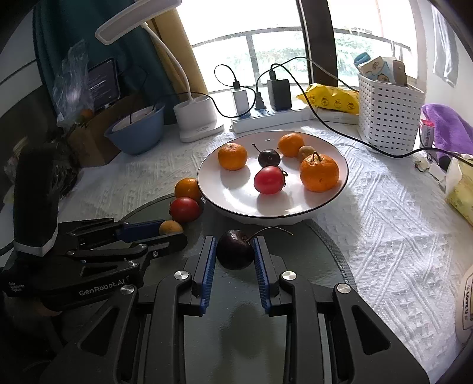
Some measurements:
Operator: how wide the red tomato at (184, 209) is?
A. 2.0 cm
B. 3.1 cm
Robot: B.
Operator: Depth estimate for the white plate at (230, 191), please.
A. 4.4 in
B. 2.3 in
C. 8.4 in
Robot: C.
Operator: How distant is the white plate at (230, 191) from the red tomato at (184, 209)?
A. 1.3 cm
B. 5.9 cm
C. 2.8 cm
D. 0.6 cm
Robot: B.
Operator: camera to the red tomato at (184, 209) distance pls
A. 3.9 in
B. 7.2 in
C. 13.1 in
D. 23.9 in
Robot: B.
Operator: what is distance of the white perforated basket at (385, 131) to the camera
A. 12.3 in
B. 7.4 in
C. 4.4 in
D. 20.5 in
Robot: B.
